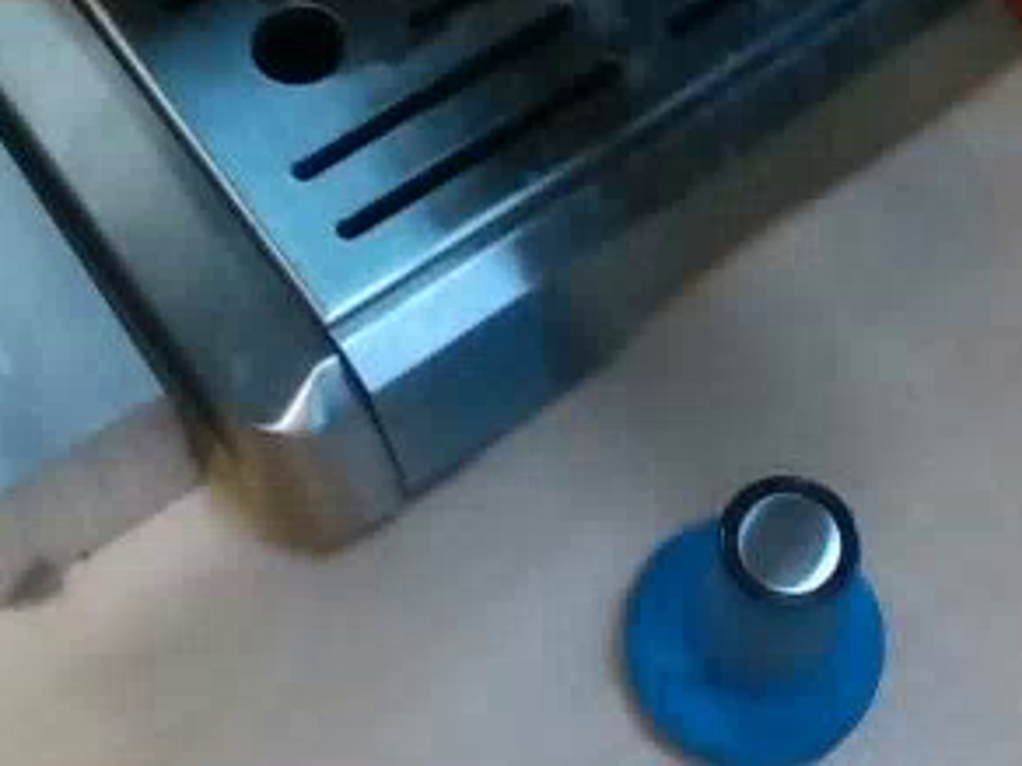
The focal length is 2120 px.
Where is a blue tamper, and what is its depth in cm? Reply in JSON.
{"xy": [754, 617], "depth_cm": 36.4}
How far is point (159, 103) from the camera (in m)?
0.415
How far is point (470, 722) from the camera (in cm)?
41.7
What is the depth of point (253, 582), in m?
0.430
